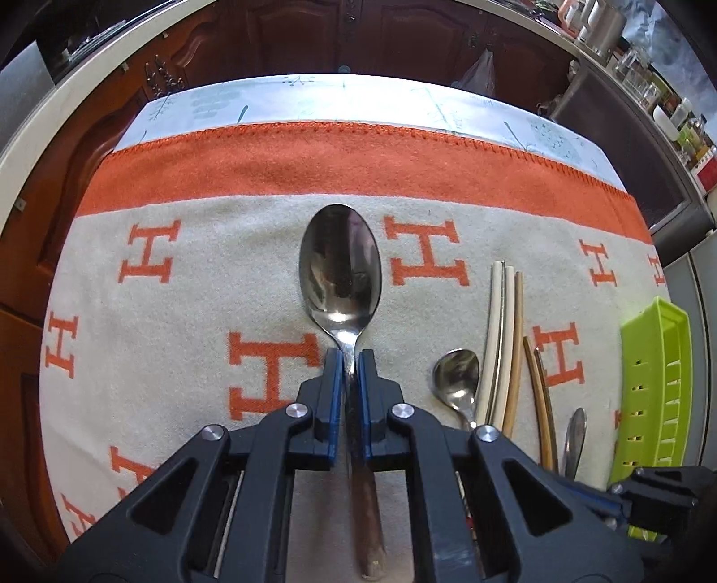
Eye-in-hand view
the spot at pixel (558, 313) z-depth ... 14.7 cm
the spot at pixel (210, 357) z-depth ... 12.3 cm
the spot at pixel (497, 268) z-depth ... 15.4 cm
